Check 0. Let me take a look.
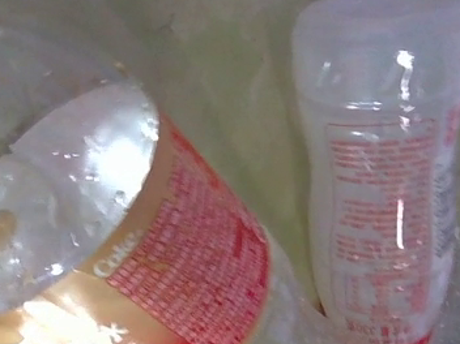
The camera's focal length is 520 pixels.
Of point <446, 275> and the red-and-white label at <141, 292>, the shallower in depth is the red-and-white label at <141, 292>.
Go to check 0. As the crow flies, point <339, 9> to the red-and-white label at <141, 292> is twelve centimetres.
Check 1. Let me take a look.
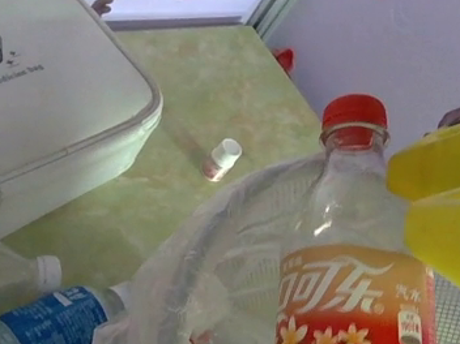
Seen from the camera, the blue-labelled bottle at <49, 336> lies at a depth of thirty-five centimetres.
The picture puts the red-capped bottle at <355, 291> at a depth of nineteen centimetres.
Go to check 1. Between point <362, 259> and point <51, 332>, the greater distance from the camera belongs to point <51, 332>.
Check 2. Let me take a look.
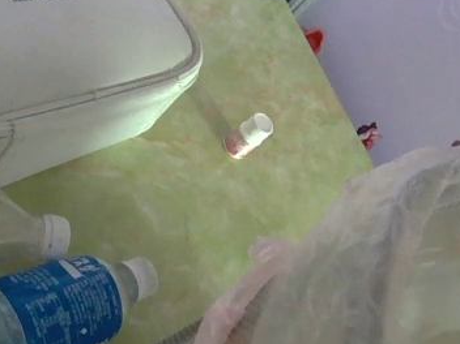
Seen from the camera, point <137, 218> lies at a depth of forty-four centimetres.
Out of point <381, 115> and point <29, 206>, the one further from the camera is point <381, 115>.
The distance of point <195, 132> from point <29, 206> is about twenty centimetres.
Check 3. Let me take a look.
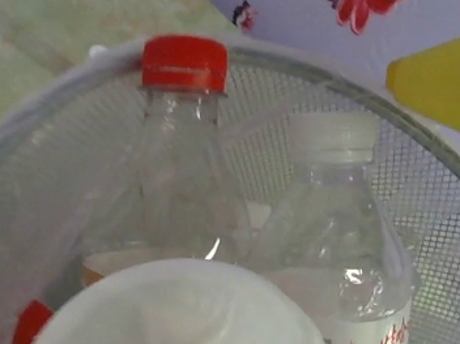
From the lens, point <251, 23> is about seventy-six centimetres away.
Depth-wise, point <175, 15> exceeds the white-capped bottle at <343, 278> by forty-eight centimetres.
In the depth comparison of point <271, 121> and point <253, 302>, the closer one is point <253, 302>.
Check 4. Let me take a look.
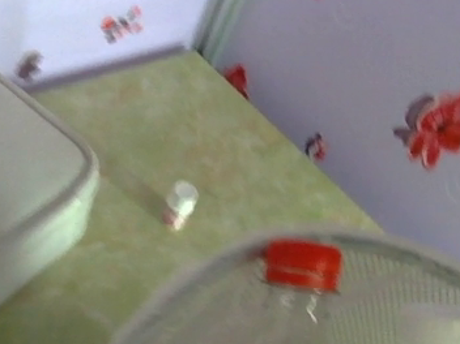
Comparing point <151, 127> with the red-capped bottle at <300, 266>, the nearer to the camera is the red-capped bottle at <300, 266>.
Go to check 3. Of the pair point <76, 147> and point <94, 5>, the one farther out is point <94, 5>.
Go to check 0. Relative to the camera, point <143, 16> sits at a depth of fifteen centimetres.
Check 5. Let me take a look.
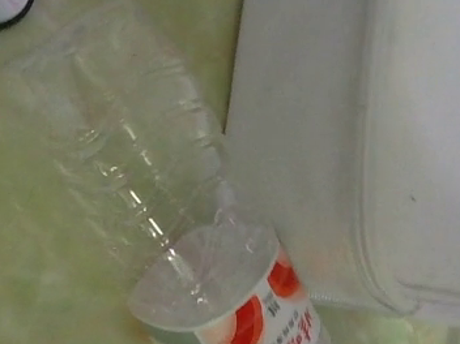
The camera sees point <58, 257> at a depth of twenty centimetres.
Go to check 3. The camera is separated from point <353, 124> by nineteen centimetres.
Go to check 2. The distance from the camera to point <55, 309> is twenty-nine centimetres.
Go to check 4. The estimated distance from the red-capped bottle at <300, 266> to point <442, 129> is fifty-three centimetres.
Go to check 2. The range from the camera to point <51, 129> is thirty-three centimetres.
